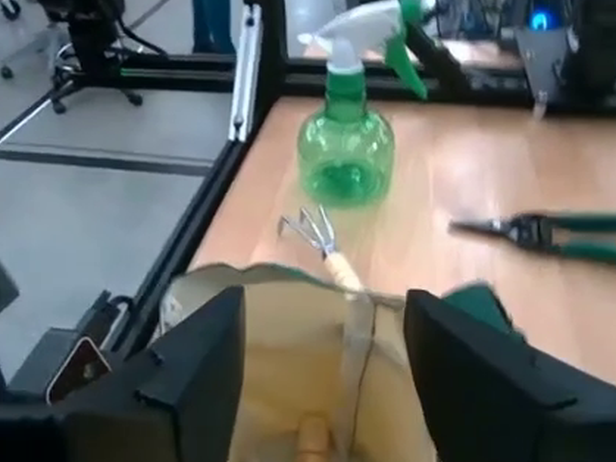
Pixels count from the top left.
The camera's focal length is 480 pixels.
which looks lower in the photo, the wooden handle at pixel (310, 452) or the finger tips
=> The wooden handle at pixel (310, 452).
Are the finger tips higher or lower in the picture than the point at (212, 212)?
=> Lower.
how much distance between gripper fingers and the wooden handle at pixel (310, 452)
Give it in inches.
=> 6.6in.
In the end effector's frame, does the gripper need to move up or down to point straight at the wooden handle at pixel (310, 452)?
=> Down.
